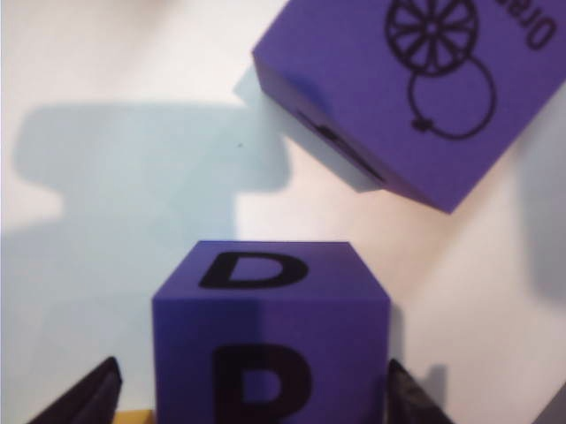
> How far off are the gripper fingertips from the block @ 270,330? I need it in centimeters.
1.7 cm
